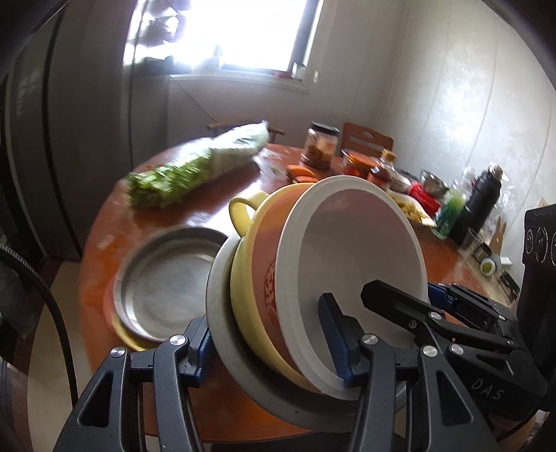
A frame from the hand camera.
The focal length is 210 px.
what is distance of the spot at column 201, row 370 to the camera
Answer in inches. about 2.7 in
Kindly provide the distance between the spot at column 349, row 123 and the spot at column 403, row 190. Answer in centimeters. about 83.4 cm
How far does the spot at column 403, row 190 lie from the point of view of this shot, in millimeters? about 612 mm
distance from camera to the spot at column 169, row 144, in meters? about 1.219 m
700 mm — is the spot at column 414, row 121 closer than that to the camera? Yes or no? no
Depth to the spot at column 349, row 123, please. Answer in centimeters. about 118.3 cm
